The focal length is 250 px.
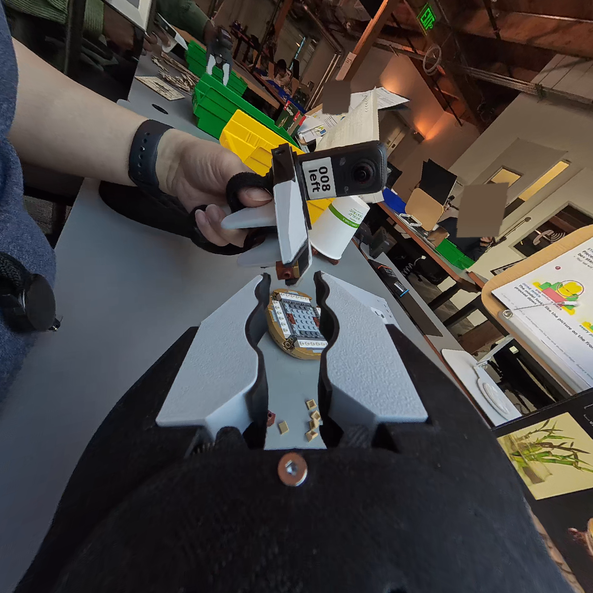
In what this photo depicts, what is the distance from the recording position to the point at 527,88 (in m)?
3.770

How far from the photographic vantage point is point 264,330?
11.3 centimetres

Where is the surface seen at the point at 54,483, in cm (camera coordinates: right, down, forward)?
(-12.1, 9.3, 12.4)

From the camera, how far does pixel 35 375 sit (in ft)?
0.485

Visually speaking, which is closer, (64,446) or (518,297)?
(64,446)

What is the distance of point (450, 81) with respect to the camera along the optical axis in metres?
4.940

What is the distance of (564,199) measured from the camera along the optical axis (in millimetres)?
3453

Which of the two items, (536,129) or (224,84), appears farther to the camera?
(536,129)

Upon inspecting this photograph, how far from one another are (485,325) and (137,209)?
9.666ft

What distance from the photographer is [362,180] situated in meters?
0.240

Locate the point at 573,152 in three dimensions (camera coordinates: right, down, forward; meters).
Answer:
(3.840, -1.996, 3.454)

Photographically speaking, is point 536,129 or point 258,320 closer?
point 258,320

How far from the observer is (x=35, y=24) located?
0.625 m

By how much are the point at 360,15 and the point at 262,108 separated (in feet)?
17.220

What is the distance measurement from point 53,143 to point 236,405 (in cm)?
32.3

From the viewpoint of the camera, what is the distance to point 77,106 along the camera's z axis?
9.09 inches

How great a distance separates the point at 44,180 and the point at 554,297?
0.750 metres
